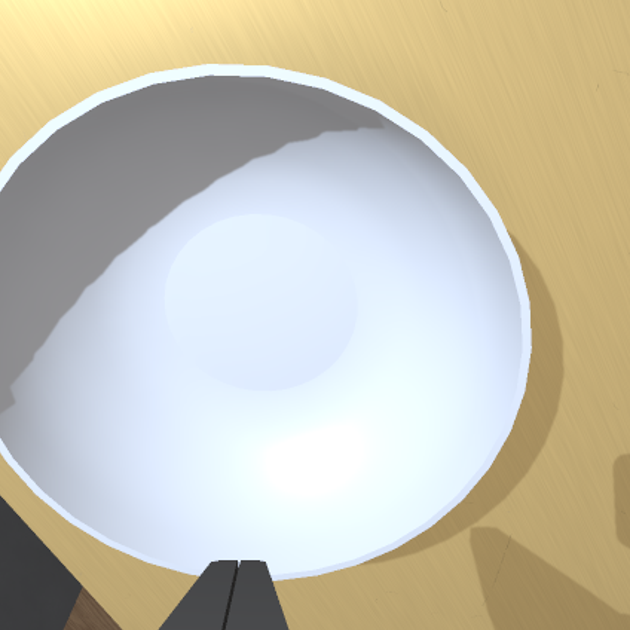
(1) What's the remaining forward stroke to the bowl at (242, 321)?
A. 0.6 inches
B. 2.7 inches
C. 1.3 inches
D. 5.6 inches
Solution: D.
(2) does the gripper's pointing line pass within 2 inches of the bowl at (242, 321)
A. No
B. Yes
Solution: B.
(3) What left/right and up/down correction puts point (596, 119) dead ahead of the jaws?
A. left 4.5 inches, down 2.9 inches
B. right 4.5 inches, down 2.9 inches
C. left 4.5 inches, up 2.9 inches
D. right 4.5 inches, up 2.9 inches
Solution: D.
